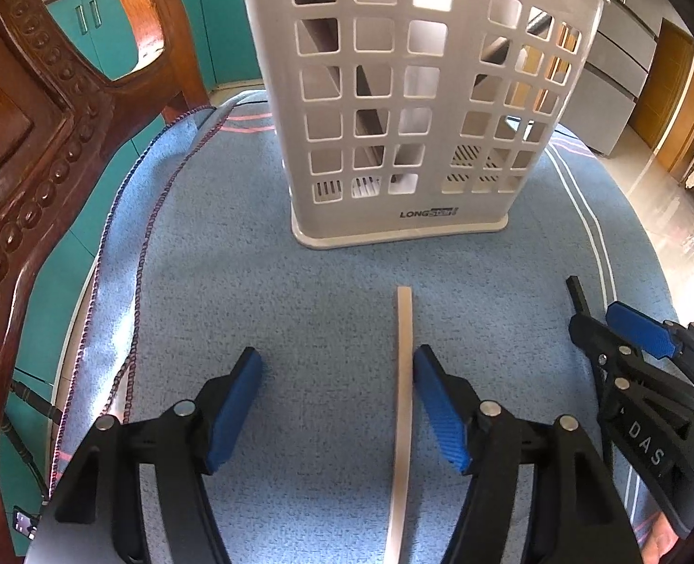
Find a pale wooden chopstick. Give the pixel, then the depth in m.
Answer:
(404, 377), 0.122 m

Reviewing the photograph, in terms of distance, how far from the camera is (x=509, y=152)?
0.116 metres

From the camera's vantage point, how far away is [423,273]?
0.492ft

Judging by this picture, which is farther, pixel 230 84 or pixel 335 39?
pixel 230 84

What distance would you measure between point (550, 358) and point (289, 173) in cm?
16.0

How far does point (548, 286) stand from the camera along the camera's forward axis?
0.474 feet

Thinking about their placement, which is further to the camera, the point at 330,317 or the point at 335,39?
the point at 330,317

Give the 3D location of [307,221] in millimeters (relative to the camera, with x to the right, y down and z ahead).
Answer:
(-20, -31, 146)

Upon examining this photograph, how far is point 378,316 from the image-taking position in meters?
0.137

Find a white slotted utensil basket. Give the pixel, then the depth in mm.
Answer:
[409, 117], 98 mm

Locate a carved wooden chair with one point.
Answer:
(26, 164)

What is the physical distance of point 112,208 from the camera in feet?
0.454

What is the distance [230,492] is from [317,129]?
151 mm

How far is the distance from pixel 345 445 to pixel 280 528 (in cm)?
4.8

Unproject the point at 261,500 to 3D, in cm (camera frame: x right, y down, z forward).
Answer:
(-3.4, 9.0, 9.1)

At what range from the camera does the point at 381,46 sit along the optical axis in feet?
0.233

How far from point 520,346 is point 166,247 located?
0.198m

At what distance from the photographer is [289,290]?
14.1cm

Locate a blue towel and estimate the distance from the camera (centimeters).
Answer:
(276,306), 13.6 centimeters

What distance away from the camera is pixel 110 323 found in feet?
0.396

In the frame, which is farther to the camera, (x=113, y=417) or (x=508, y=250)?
(x=508, y=250)
